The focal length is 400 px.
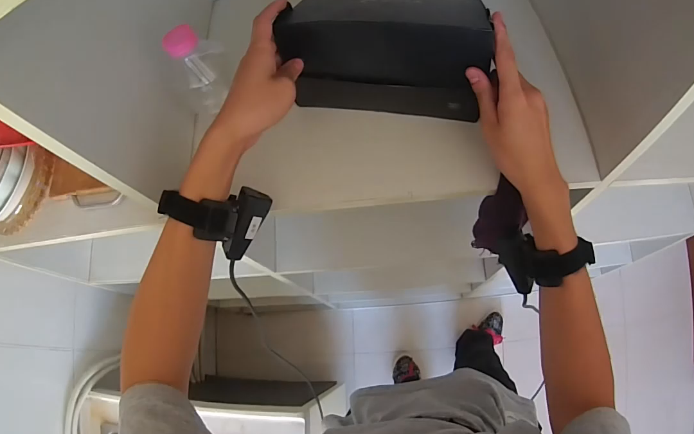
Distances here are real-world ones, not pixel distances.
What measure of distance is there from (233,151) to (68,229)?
0.335 m

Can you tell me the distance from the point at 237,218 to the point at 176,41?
17.6 centimetres

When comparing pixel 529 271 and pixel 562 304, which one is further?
pixel 529 271

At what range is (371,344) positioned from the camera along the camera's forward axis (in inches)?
56.56

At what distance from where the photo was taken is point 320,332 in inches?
57.72

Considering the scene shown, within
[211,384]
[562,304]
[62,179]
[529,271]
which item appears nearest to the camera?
[562,304]

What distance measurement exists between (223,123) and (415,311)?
4.076 feet

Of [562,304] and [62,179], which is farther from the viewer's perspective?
[62,179]

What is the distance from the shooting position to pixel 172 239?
1.027ft

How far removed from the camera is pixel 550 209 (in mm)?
321

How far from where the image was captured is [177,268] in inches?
12.23

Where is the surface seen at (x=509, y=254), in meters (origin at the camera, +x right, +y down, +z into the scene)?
(0.172, 0.037, 0.392)

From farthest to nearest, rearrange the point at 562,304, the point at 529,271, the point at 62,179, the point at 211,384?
the point at 211,384 → the point at 62,179 → the point at 529,271 → the point at 562,304

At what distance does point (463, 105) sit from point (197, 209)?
0.889 ft

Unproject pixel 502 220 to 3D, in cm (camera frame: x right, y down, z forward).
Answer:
(16.9, 0.3, 40.7)

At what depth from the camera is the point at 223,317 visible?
1.512m

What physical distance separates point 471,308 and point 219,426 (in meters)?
1.052

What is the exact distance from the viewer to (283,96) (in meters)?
0.329

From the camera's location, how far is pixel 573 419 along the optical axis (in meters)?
0.313

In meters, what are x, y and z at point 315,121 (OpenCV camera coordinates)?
(-0.033, -0.106, 0.429)

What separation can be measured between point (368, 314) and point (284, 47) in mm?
1217

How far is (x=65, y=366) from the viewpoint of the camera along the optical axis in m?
0.714

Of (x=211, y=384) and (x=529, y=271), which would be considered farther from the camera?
(x=211, y=384)
